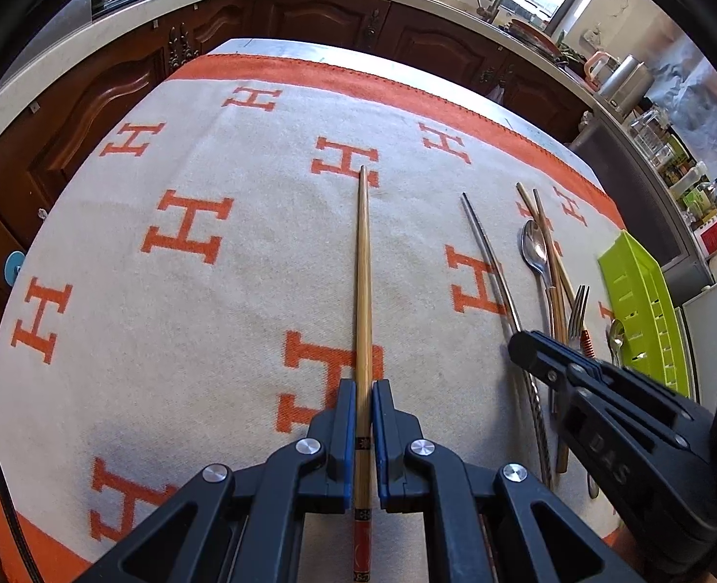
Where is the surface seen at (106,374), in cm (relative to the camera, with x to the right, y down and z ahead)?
(-11.6, 3.5, 9.7)

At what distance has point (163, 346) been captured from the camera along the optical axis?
0.366 ft

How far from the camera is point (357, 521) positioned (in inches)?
3.80

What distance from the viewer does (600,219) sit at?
0.983 feet

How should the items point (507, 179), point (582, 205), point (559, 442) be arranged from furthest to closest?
point (582, 205), point (507, 179), point (559, 442)

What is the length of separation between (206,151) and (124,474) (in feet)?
0.639

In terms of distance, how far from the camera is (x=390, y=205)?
18.3 centimetres

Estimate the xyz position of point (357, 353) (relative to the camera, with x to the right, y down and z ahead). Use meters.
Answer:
(-0.001, 0.028, 0.133)

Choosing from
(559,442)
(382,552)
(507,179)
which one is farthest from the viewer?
(507,179)

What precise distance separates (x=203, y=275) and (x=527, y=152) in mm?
372

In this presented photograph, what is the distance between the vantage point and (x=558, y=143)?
0.399 m

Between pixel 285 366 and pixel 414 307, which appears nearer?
pixel 285 366

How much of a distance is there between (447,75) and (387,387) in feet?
3.100

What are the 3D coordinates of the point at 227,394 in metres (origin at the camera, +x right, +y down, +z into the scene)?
(-0.055, 0.043, 0.111)

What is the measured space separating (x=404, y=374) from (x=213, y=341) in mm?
89

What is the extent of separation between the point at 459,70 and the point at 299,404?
0.966 metres

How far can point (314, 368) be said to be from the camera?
12.7 cm

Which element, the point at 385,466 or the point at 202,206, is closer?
the point at 385,466

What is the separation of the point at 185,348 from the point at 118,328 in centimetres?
3.9

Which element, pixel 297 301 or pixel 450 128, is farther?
pixel 450 128

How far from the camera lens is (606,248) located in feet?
0.877

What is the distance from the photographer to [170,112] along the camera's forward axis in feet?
0.595

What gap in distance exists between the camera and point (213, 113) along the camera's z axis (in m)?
0.189
